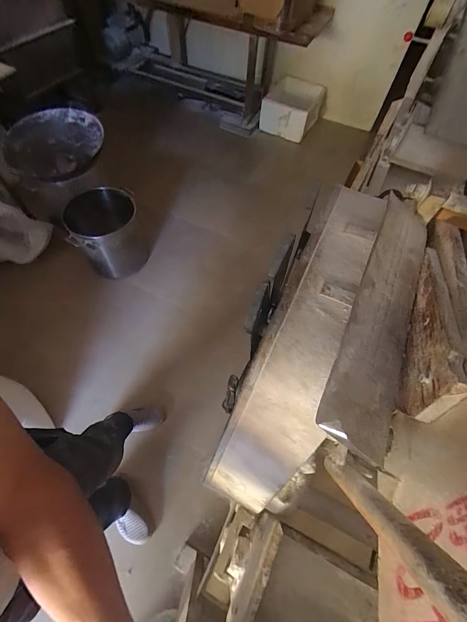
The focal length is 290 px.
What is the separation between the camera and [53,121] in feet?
4.718

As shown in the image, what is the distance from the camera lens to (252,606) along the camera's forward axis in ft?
1.225

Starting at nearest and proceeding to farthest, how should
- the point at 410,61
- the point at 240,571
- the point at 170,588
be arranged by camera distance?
the point at 240,571
the point at 170,588
the point at 410,61

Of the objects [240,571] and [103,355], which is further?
[103,355]

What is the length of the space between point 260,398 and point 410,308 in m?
0.193

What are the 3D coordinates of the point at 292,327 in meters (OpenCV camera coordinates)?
(0.059, 0.016, 0.289)

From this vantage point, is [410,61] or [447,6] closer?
[447,6]

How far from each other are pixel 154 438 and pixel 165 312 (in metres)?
0.655

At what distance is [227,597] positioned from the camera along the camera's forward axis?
537mm

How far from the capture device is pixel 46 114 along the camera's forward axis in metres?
1.387

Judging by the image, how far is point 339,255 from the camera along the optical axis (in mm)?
334

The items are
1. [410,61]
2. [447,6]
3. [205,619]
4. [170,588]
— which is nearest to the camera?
[205,619]

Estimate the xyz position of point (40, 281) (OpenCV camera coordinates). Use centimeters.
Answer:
(-109.2, -16.8, 163.5)

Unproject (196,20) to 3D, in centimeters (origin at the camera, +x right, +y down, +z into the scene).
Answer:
(-22.0, -170.8, 169.6)

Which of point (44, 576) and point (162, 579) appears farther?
point (162, 579)

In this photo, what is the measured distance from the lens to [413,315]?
1.007 feet

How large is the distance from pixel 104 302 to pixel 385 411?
161.8cm

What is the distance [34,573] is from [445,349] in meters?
0.485

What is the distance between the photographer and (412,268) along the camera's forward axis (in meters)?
0.339

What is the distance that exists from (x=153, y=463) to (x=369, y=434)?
3.898 feet

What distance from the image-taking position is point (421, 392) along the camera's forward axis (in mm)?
236

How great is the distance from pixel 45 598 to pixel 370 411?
420mm

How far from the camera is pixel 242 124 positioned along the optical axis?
236.2 centimetres
